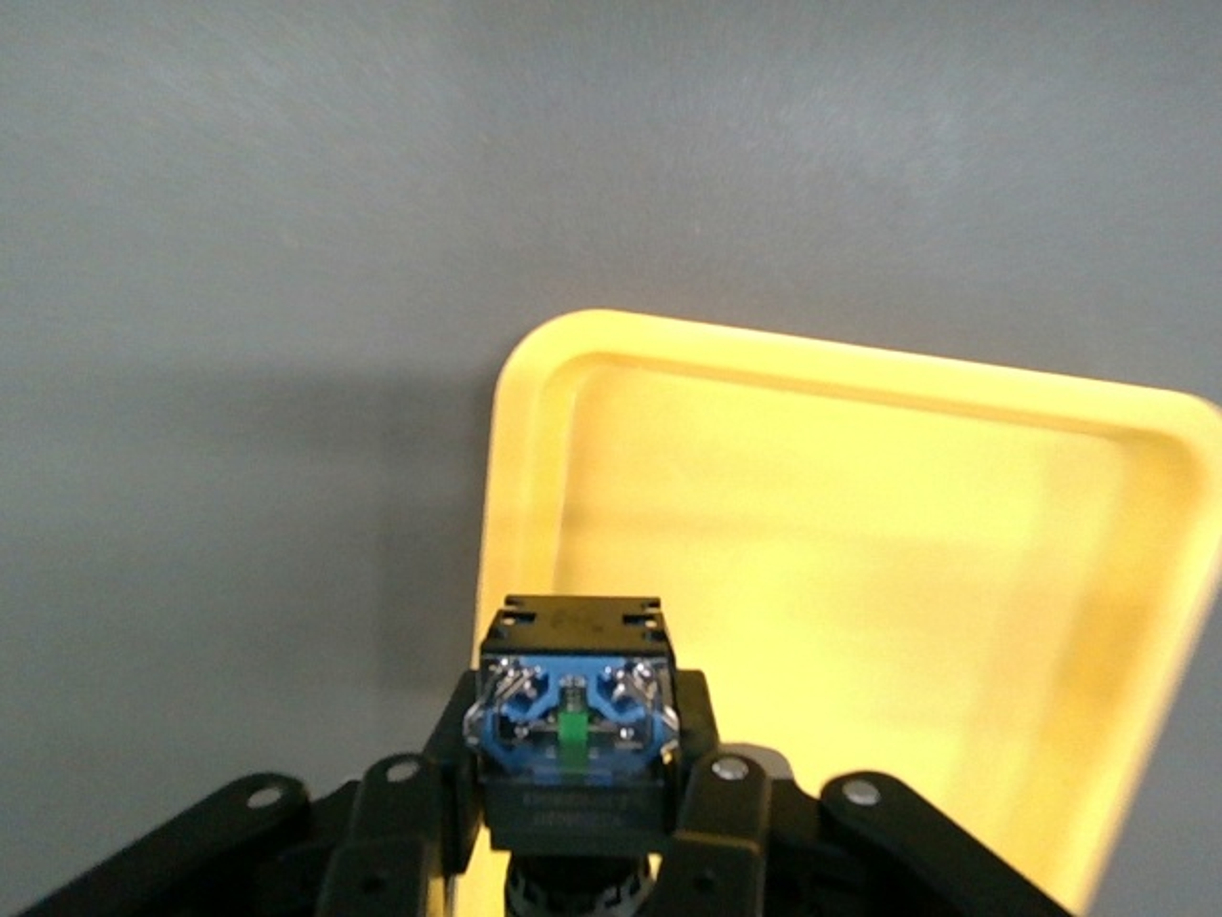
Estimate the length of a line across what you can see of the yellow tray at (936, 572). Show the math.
Real size ≈ 27.9 cm
Opposite edges: (496, 397), (1180, 672)
Apparent size = sqrt((1180 - 496)^2 + (672 - 397)^2) = 737 px
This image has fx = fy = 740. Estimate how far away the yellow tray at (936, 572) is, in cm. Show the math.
Depth = focal length * real size / apparent size = 740 * 27.9 / 737 = 28.0 cm
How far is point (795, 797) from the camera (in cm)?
11.7
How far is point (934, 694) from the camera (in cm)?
31.9
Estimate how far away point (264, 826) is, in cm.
10.3
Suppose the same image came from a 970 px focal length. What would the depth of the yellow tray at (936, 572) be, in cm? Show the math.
Depth = focal length * real size / apparent size = 970 * 27.9 / 737 = 36.7 cm
